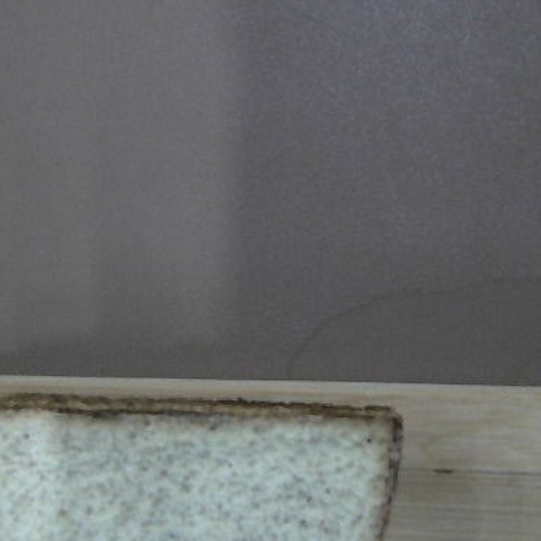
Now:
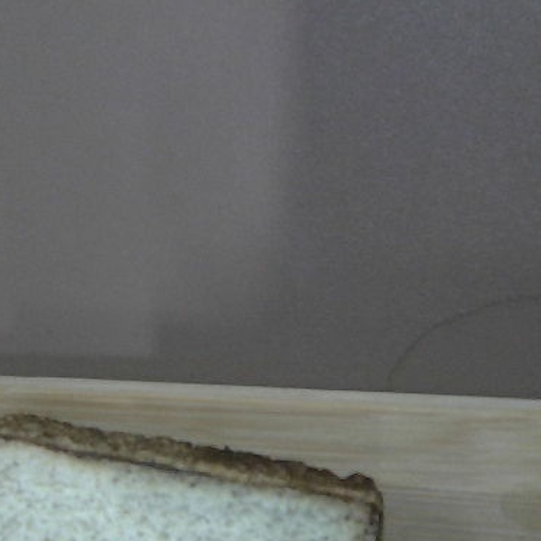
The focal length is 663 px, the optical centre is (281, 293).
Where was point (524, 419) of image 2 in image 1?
[405, 397]
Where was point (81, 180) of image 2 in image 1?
[0, 183]
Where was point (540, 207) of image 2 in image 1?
[421, 210]
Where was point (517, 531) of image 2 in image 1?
[400, 502]
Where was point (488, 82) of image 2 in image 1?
[375, 100]
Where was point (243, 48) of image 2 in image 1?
[157, 65]
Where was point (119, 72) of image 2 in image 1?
[41, 84]
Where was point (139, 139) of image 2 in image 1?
[58, 146]
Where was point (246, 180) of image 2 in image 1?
[158, 184]
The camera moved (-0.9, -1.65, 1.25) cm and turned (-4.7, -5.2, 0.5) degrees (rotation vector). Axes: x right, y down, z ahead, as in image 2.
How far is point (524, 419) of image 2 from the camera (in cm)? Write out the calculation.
Same point in image 1: (405, 397)
Lens distortion: small
With the camera's turn undone = (405, 397) rotated by (4.7, 5.2, -0.5) degrees = (468, 342)
Shift in y = 342 - 419 = -77 px
Pixels from centre = 342 - 293 = 49 px
Depth = (focal length * move down - pixels from centre * move ahead) / shift = (663 * (-1.65) - 49 * 1.25) / (-77) = (-1093.95 - 61.25) / (-77) = -1155.2 / (-77) = 15.0 cm
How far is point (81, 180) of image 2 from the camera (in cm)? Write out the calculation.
Same point in image 1: (0, 183)
Lens distortion: small
With the camera's turn undone = (0, 183) rotated by (4.7, 5.2, -0.5) degrees = (63, 133)
Shift in y = 133 - 180 = -47 px
Pixels from centre = 133 - 293 = -160 px
Depth = (focal length * move down - pixels from centre * move ahead) / shift = (663 * (-1.65) - (-160) * 1.25) / (-47) = (-1093.95 - (-200)) / (-47) = -893.95 / (-47) = 19.0 cm
